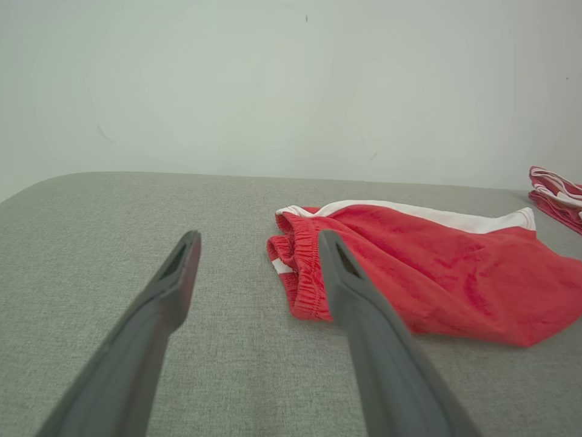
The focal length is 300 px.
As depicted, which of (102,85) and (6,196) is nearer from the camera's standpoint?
(102,85)

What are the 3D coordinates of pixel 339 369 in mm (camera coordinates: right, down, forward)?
(30, 96, 194)

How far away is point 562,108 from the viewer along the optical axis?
638 mm

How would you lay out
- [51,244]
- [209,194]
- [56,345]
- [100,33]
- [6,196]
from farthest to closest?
1. [6,196]
2. [100,33]
3. [209,194]
4. [51,244]
5. [56,345]

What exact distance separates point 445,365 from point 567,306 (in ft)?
0.35

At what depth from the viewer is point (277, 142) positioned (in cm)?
58.6

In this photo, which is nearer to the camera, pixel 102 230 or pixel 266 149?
pixel 102 230

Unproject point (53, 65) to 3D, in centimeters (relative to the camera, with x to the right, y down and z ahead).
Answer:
(-42.1, -27.2, 46.0)

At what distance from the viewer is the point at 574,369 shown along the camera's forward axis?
0.22 metres

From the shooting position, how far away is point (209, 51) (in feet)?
1.61

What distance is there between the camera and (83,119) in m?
0.51

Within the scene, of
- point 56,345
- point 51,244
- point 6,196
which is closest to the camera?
point 56,345

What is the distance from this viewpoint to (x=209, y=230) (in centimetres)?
29.3

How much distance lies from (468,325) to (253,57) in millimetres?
498

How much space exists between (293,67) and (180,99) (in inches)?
8.37

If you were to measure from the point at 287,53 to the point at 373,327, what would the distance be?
542 mm

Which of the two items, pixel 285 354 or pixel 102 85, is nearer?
pixel 285 354

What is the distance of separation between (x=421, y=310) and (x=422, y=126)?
0.51 meters

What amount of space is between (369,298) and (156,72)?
0.56 m

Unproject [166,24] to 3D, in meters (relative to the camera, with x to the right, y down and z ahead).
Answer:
(-0.209, -0.328, 0.463)

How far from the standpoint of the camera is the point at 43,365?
0.17 m

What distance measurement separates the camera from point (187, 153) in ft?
1.86

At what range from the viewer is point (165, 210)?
12.65 inches
